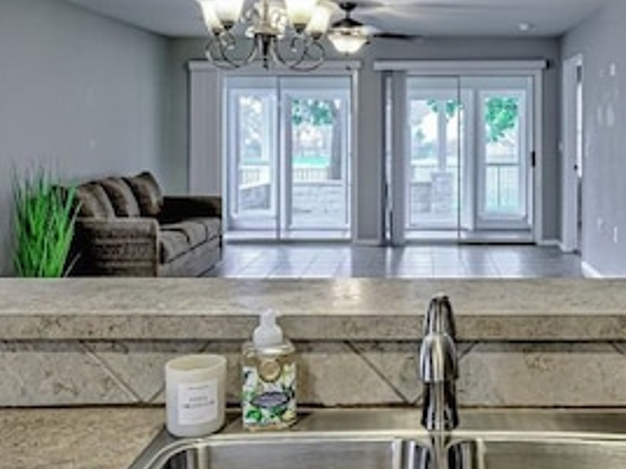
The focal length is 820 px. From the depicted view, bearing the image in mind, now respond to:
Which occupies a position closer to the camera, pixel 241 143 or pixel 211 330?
pixel 211 330

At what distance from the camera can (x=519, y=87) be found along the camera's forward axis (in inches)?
365

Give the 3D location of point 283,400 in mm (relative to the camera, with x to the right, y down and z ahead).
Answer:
(-39, 255, 1355)

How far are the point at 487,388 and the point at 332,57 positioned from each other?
828 centimetres

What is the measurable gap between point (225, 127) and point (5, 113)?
3.95m

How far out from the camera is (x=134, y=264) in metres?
6.33

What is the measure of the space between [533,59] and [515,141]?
3.27ft

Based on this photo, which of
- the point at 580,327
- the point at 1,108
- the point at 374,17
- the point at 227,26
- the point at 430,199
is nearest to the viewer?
the point at 580,327

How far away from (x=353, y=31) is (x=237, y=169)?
4409 mm

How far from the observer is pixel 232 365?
1.46 meters

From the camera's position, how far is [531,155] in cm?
937

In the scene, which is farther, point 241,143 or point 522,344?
point 241,143

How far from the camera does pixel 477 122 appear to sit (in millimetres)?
9445

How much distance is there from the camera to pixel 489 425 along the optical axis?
1310 millimetres

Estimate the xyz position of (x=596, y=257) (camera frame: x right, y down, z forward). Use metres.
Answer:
(2.64, 0.22, 7.42)

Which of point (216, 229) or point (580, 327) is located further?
point (216, 229)

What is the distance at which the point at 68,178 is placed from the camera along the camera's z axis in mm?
7331

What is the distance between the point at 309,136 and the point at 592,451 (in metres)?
8.71

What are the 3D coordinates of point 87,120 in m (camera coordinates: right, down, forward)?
(-2.00, -1.06, 7.68)

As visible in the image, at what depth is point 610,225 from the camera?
6.74m

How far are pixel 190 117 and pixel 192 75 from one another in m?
0.50

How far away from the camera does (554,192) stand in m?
9.37

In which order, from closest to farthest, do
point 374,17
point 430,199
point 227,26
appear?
point 227,26 → point 374,17 → point 430,199
